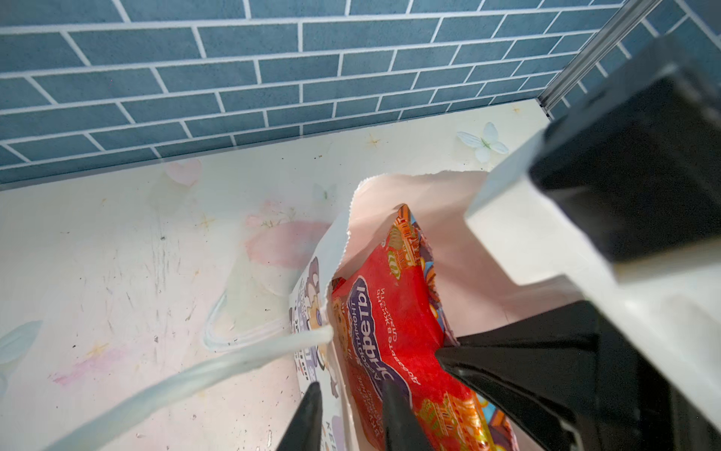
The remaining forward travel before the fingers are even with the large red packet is 7.4 cm.
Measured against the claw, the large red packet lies right.
